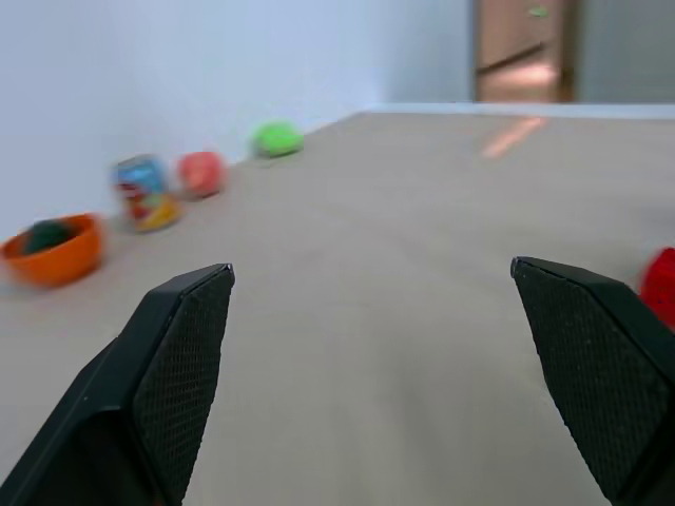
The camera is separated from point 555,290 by 8.4 cm.
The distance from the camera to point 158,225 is 52.8 cm.
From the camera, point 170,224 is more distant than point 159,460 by 49.8 cm.
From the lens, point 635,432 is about 6.2 cm away.
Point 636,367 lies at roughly 6.2 cm from the camera.
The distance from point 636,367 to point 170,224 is 57.1 cm.
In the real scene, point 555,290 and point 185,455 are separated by 7.6 cm, point to point.
